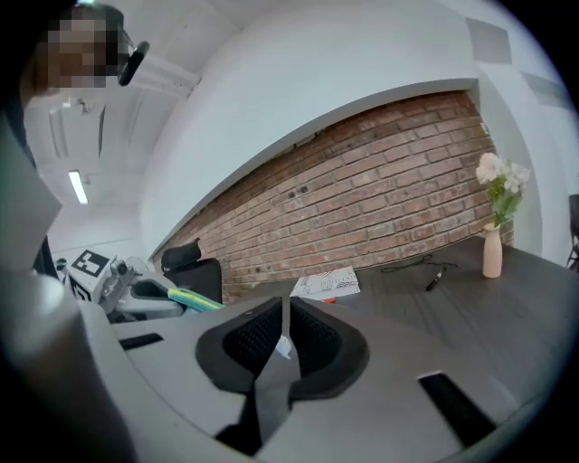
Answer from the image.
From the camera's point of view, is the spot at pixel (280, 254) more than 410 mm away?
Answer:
yes
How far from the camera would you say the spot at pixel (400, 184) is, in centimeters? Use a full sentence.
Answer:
From where the picture was taken, the spot at pixel (400, 184) is about 46.0 cm away.
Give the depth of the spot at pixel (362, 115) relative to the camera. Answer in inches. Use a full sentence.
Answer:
From the lens, the spot at pixel (362, 115) is about 18.6 in away.
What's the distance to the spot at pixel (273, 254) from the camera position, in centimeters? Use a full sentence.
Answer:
The camera sees the spot at pixel (273, 254) at a depth of 80.5 cm.
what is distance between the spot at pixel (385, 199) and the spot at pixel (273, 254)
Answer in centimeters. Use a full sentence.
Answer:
The distance from the spot at pixel (385, 199) to the spot at pixel (273, 254) is 64.8 cm.
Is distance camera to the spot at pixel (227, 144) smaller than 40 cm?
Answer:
no
